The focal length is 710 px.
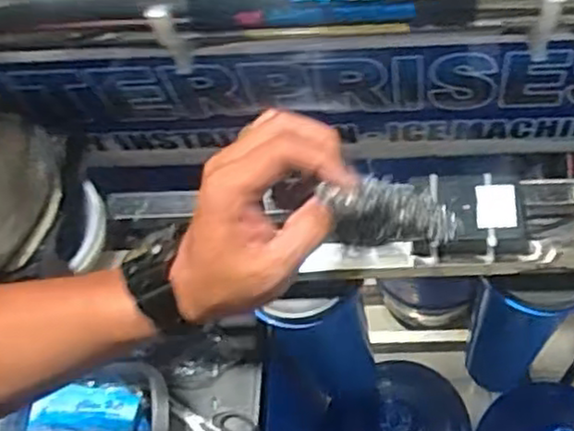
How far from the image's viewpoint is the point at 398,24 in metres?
0.481

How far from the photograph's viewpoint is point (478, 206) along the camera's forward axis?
59.4 cm

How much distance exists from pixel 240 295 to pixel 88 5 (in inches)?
8.97

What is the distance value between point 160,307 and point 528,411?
0.903 meters

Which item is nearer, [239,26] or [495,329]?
[239,26]

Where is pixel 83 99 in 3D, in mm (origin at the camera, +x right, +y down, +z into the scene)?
(-162, -95, 624)

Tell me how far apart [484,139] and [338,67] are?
0.166 meters

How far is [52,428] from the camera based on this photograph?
79.0cm

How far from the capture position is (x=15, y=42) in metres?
0.554

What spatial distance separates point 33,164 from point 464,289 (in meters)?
0.953

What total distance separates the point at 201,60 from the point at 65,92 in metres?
0.125

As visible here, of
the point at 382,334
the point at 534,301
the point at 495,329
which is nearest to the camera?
the point at 534,301

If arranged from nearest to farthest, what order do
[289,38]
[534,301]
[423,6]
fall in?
[423,6] → [289,38] → [534,301]

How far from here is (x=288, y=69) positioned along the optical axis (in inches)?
22.18

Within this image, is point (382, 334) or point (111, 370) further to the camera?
point (382, 334)

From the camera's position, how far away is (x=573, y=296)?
0.629 meters

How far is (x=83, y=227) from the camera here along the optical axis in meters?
0.644

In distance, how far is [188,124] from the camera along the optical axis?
649 mm

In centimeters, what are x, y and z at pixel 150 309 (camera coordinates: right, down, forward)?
(-8.2, 5.8, 45.9)

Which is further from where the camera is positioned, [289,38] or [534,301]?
[534,301]

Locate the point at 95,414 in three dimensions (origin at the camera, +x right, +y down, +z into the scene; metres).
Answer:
(-0.193, 0.206, 0.773)

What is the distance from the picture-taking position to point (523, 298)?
2.083ft

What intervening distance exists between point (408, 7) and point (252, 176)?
16.1 cm
